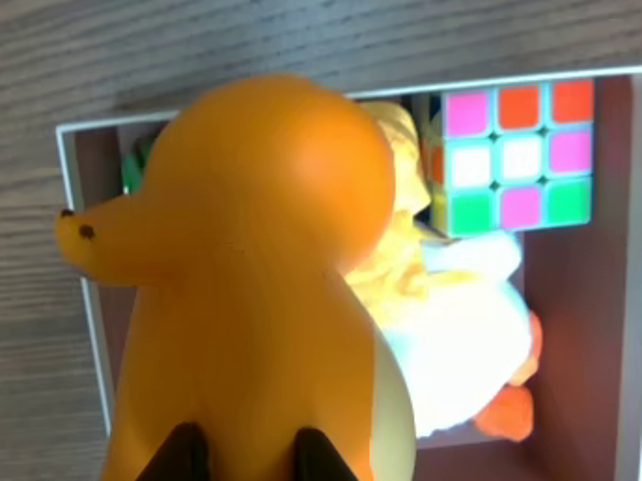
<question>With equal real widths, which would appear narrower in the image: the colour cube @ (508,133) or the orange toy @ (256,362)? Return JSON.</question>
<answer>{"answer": "the colour cube"}</answer>
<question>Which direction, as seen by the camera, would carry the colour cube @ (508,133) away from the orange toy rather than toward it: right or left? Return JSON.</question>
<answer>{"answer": "right"}</answer>
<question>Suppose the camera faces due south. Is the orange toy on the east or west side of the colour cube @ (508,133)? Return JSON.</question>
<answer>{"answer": "east"}</answer>
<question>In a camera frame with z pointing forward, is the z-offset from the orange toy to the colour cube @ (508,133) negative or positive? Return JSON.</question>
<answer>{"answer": "positive"}</answer>
